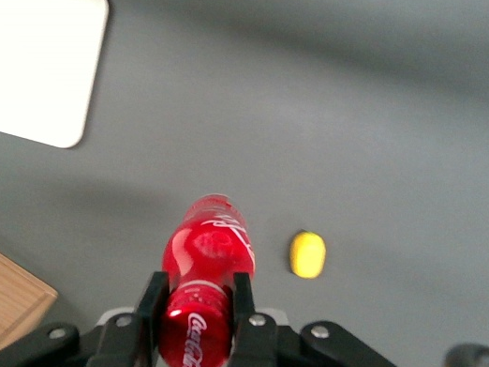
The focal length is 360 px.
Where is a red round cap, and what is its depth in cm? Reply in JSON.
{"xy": [196, 328], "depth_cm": 11.8}
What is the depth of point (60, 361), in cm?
9.8
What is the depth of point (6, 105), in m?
0.606
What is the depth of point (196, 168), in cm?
62.2
